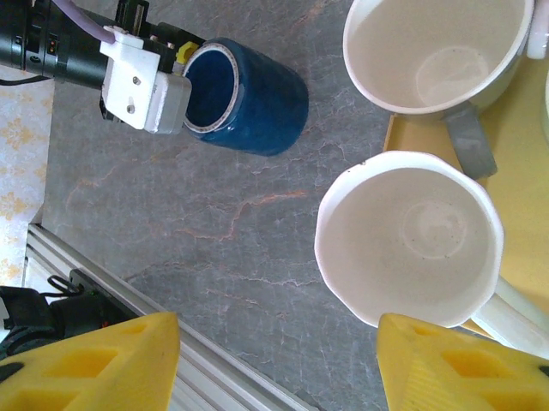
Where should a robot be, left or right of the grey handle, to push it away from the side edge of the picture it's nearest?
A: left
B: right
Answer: B: right
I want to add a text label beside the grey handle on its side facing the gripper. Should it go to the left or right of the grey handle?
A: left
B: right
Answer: A: left
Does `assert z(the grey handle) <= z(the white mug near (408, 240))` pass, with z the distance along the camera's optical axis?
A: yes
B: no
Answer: A: yes
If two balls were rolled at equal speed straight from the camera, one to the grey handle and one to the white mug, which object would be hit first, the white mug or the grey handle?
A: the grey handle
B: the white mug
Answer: A: the grey handle
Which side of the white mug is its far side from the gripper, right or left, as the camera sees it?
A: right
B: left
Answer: A: right
